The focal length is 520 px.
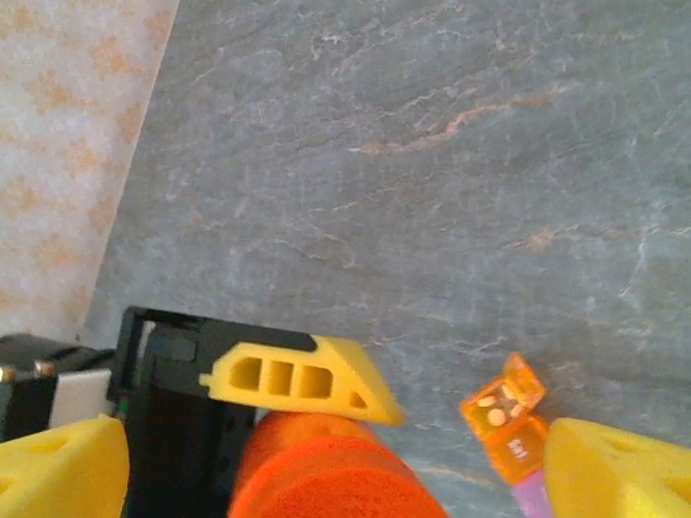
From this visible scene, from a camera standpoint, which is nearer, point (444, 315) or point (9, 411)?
point (9, 411)

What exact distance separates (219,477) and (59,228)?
2.071 ft

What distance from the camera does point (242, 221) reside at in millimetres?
534

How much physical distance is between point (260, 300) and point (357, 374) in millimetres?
347

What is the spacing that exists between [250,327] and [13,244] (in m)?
0.654

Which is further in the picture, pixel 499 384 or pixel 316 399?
pixel 499 384

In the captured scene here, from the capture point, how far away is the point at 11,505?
62 millimetres

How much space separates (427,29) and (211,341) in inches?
13.93

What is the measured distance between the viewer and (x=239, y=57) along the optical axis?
57.2 centimetres

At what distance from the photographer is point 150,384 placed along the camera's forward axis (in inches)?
6.86

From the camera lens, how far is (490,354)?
0.364 m

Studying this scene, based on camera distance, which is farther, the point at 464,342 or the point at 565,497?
the point at 464,342

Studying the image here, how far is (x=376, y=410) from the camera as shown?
0.166m

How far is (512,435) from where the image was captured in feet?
1.074

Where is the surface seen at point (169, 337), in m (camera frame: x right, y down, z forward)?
(-0.060, 0.027, 0.176)

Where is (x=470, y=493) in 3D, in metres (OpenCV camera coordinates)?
(0.085, 0.161, 0.359)

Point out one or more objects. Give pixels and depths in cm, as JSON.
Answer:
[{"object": "cap", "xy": [342, 506], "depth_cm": 10.2}]

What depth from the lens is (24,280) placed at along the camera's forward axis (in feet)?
2.305
